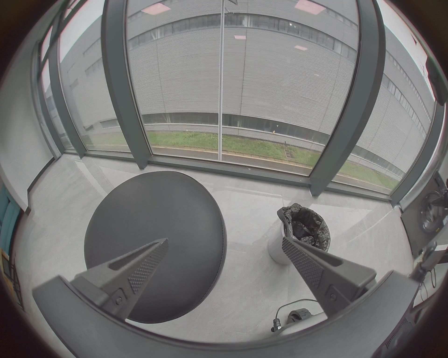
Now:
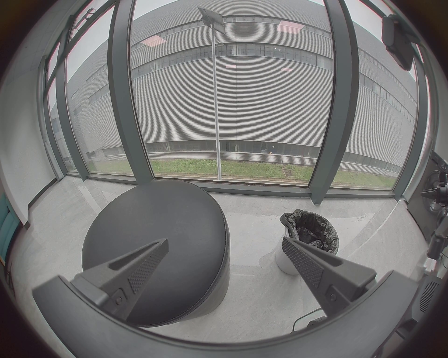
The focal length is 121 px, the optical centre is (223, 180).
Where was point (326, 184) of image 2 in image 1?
[327, 178]
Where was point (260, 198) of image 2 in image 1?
[260, 183]
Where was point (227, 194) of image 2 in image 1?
[226, 176]
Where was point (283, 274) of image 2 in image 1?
[273, 263]
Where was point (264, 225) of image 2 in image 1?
[260, 211]
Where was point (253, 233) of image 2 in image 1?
[249, 219]
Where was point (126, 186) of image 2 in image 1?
[124, 163]
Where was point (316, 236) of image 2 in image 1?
[309, 231]
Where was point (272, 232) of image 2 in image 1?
[268, 219]
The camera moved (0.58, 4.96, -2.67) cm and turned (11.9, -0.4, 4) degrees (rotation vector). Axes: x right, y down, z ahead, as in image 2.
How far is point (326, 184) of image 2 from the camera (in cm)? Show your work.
In image 1: (327, 178)
Lens distortion: too large to triangulate
Estimated depth ≈ 68.3 cm
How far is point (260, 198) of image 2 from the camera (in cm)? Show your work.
In image 1: (260, 183)
Lens distortion: small
Without the rotation = (260, 183) rotated by (-11.9, 0.4, -4) degrees = (263, 206)
Parallax in y = 206 - 198 = 8 px, too small to triangulate
Estimated depth ≈ 88.8 cm
